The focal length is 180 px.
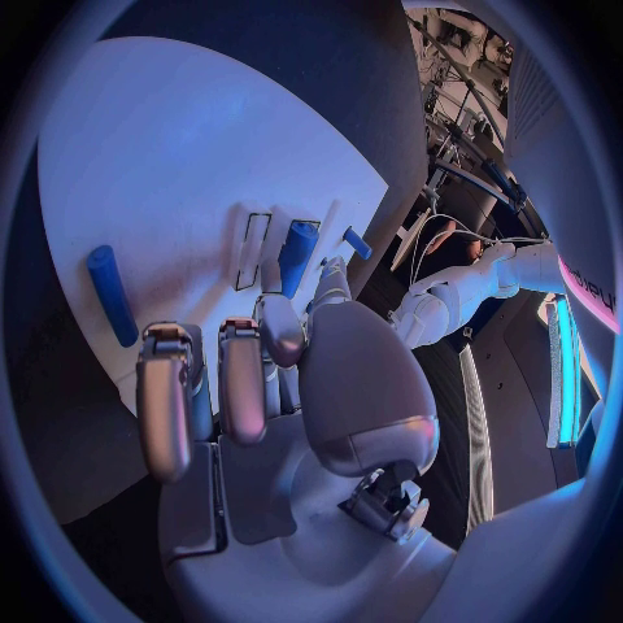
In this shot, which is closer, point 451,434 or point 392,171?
point 392,171

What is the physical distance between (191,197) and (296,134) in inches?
3.06

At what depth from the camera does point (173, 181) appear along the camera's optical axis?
6.3cm

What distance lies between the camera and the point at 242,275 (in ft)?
0.429

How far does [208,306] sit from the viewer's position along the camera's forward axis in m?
0.135

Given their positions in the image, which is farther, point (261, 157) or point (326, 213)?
point (326, 213)

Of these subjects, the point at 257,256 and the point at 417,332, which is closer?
the point at 257,256

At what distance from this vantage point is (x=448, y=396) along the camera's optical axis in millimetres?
1469

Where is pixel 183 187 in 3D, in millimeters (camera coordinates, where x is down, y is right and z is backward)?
(-52, -64, -69)

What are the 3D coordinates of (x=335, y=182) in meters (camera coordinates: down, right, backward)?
(-0.107, 0.030, -0.161)

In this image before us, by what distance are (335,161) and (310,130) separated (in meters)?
0.046

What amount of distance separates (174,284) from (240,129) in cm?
8.8

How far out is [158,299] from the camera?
0.302ft

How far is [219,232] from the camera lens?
10.5 cm

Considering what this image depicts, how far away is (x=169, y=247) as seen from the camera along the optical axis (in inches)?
3.19

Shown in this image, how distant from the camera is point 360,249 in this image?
0.226 m

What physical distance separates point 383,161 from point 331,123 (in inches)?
5.69

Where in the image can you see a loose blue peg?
(110,293)
